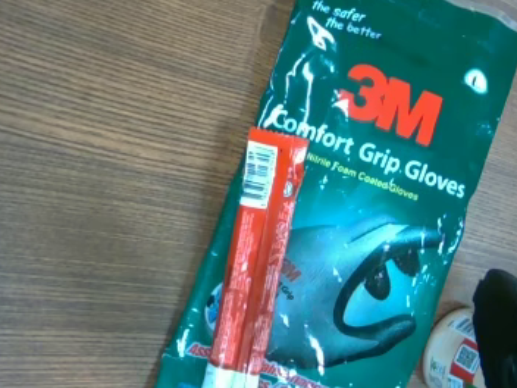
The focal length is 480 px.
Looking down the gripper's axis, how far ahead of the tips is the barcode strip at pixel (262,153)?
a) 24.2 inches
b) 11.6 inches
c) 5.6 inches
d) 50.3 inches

c)

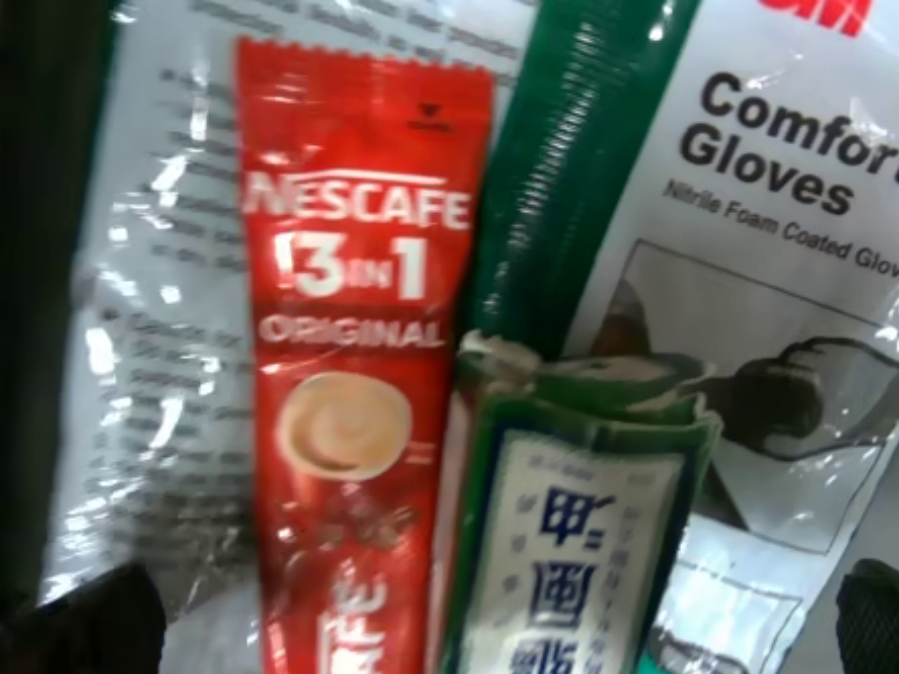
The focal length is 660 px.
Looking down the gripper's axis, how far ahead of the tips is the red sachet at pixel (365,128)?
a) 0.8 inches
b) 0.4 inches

a)

